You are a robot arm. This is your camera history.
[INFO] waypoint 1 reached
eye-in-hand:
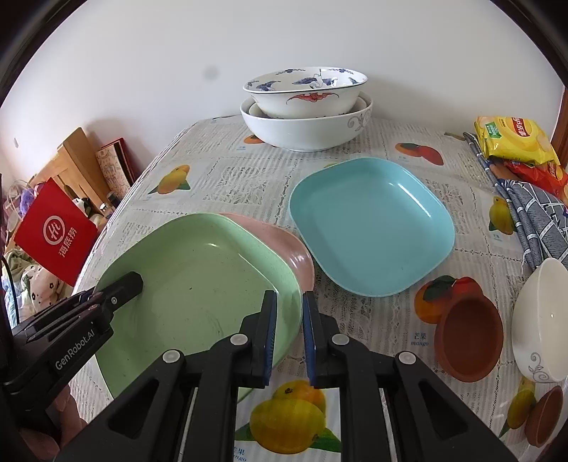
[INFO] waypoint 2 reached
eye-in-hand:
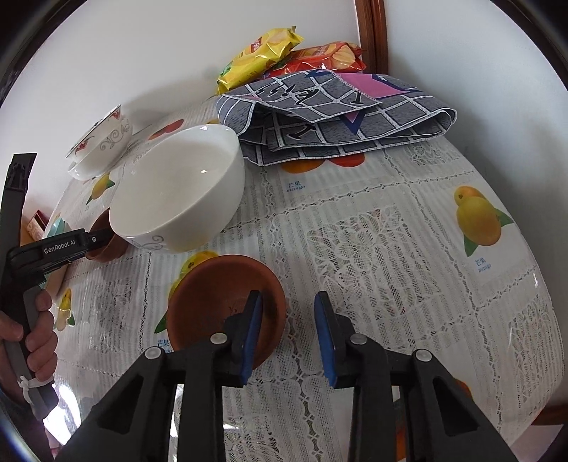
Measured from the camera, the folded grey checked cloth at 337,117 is 0.201 m away.
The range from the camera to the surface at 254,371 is 0.116 m.
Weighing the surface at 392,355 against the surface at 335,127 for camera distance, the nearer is the surface at 392,355.
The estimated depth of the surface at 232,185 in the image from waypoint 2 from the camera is 0.136 m.
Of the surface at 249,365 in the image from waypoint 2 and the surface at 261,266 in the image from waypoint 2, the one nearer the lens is the surface at 249,365 in the image from waypoint 2.
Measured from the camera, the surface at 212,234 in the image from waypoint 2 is 0.146 m away.
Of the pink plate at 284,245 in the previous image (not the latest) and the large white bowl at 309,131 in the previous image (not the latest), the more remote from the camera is the large white bowl.
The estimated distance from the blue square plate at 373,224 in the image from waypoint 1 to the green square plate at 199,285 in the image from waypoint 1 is 0.167 m.
